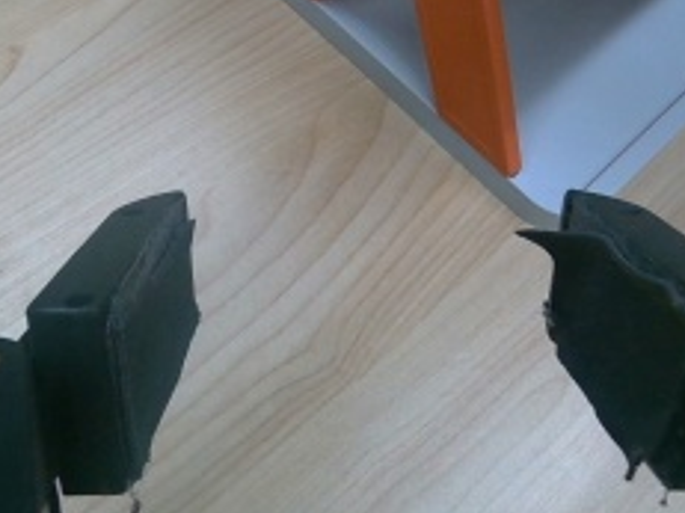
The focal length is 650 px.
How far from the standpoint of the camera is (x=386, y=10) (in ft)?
0.870

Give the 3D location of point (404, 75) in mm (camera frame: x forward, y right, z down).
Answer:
(253, 24, -71)

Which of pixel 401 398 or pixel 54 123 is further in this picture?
pixel 54 123

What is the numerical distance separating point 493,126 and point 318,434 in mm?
121

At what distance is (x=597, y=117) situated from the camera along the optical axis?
0.265 meters

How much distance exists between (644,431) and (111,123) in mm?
211

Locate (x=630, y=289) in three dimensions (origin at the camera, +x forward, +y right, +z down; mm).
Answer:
(86, 38, 4)

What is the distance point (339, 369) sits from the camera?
21.3cm

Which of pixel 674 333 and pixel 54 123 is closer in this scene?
pixel 674 333

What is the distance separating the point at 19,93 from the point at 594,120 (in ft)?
0.740

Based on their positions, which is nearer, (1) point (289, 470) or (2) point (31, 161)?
(1) point (289, 470)

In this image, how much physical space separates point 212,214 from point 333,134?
58mm

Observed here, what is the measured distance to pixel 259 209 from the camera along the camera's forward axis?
23.2cm

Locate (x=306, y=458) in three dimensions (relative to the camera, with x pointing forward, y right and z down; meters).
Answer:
(0.200, -0.011, 0.063)

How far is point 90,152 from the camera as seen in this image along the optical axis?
0.231 m

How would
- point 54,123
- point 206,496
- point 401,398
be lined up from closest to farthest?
1. point 206,496
2. point 401,398
3. point 54,123

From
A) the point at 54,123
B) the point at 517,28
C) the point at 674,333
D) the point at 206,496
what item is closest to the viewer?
the point at 674,333

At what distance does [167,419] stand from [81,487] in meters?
0.121

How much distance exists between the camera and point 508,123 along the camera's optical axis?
0.226 meters

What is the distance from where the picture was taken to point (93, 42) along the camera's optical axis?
0.823 feet

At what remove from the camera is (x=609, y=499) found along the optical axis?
0.686 ft

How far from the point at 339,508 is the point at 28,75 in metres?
0.192

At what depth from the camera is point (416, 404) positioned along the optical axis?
0.695ft
